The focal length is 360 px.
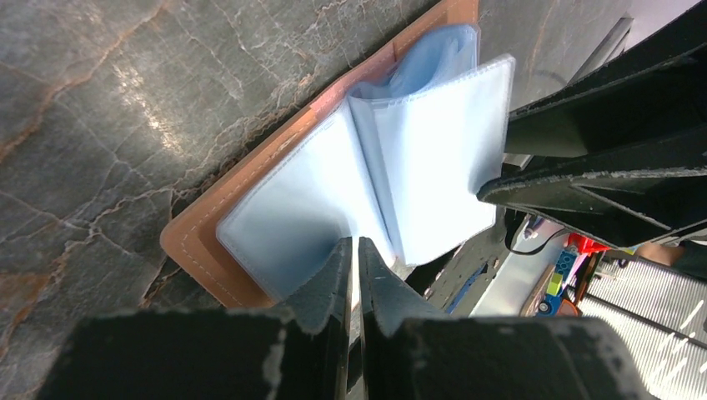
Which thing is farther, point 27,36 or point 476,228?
point 476,228

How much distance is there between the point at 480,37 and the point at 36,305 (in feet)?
0.672

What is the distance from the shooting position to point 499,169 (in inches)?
6.40

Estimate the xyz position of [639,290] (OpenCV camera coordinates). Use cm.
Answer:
(300.5, 95.1, 383.1)

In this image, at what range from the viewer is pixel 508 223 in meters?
0.346

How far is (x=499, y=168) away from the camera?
162 mm

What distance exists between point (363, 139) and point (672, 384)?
5046 millimetres

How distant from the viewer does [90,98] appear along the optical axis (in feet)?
0.239

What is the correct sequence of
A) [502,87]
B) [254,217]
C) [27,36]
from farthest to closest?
[502,87]
[254,217]
[27,36]

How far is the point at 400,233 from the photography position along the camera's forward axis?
0.533 feet

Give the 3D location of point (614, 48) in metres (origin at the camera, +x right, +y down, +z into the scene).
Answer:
(0.327, -0.197, 0.460)

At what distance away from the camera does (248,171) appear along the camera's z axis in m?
0.103

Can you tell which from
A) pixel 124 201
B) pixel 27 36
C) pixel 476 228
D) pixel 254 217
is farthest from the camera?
pixel 476 228

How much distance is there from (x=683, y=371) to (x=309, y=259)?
5043 mm

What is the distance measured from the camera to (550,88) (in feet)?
1.032

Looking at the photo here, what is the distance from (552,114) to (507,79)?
0.039 metres

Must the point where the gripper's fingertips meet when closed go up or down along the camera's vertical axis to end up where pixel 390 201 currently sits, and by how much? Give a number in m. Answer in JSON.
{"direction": "up", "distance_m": 0.018}

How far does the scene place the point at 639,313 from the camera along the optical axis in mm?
3805

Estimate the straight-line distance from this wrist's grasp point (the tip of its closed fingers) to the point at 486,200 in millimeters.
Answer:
63

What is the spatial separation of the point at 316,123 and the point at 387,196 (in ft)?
0.149

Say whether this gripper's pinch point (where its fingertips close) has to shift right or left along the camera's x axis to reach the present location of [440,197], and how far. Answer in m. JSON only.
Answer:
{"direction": "right", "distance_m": 0.037}

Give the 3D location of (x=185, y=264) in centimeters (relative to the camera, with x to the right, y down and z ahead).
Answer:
(-4.7, 1.7, 9.8)

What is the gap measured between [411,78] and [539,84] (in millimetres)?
212

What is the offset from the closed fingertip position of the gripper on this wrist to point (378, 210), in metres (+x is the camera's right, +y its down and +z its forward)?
(0.011, -0.014, 0.009)

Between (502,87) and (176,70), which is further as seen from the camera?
(502,87)

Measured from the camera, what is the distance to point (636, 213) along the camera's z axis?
0.154m

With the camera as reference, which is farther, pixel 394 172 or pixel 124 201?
pixel 394 172
